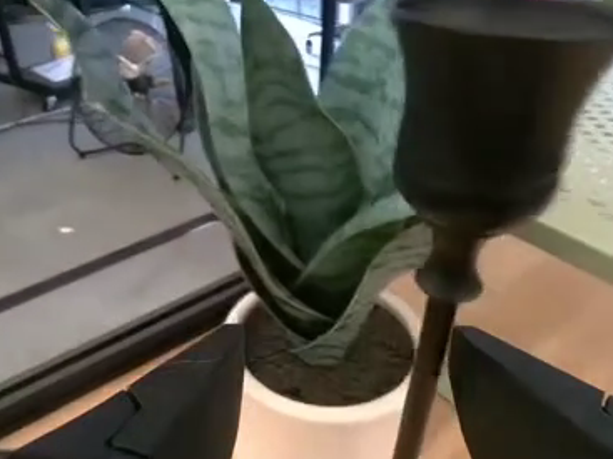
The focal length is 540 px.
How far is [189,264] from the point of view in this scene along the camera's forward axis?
1.78 m

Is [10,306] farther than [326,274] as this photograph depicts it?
Yes

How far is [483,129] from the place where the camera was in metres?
0.07

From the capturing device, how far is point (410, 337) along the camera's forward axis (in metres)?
0.26

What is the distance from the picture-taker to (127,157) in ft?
7.99

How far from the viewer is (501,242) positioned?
45.2 cm

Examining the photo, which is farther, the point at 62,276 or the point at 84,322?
the point at 62,276

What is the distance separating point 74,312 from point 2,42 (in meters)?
2.01

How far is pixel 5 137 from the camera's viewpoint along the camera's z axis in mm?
2582

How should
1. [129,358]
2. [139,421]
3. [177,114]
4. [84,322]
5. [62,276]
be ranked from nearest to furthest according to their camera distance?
[139,421], [129,358], [84,322], [62,276], [177,114]

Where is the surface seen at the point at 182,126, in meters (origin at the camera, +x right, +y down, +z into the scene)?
(-0.549, -0.457, 2.404)

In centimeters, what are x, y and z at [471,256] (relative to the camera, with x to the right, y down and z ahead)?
(2.6, 0.4, 8.5)

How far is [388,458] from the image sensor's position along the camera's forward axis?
0.766 ft

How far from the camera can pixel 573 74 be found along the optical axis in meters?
0.06

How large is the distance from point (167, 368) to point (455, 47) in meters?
0.06

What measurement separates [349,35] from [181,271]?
1.61m

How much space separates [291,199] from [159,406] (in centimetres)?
13.7

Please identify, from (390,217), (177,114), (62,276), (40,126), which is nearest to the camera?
(390,217)

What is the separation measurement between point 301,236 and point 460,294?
0.12m

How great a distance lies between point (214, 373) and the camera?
81mm

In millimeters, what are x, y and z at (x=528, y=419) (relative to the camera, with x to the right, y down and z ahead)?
(31, 27, 76)

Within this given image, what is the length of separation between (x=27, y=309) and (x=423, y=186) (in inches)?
68.05

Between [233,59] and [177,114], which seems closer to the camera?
[233,59]
